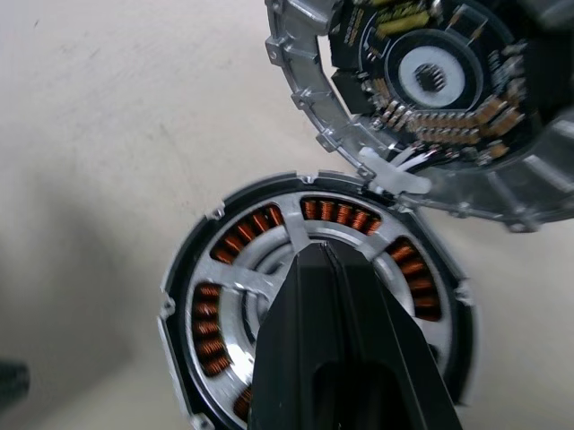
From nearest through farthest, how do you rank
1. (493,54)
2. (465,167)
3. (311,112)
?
(493,54) → (465,167) → (311,112)

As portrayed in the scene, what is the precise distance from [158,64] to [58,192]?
0.310ft

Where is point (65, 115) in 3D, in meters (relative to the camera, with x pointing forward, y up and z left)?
(0.187, 0.054, 0.116)

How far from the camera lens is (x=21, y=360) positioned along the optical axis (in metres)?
0.126

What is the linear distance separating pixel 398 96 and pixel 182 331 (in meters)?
0.091

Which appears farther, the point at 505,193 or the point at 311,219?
the point at 311,219

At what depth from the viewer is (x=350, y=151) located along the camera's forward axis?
12.3 centimetres

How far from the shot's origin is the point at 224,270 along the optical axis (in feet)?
0.368

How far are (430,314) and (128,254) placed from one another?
11.6 centimetres

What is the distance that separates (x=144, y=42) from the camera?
21.6 cm

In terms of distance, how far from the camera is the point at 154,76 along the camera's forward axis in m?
0.201

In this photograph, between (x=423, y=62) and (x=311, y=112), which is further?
(x=311, y=112)

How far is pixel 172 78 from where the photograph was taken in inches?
7.86

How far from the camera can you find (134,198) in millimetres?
159

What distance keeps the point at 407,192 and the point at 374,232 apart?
0.055ft

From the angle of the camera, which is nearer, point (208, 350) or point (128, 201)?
point (208, 350)

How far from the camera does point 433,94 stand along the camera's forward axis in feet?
0.289

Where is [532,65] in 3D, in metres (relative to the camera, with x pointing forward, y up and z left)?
(0.068, 0.029, -0.048)

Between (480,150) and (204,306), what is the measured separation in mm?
89

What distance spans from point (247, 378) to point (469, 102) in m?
0.093

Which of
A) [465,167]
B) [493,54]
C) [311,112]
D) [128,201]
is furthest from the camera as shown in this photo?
[128,201]

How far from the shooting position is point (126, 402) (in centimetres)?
11.9

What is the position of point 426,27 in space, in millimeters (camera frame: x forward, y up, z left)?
(77, 41, -31)
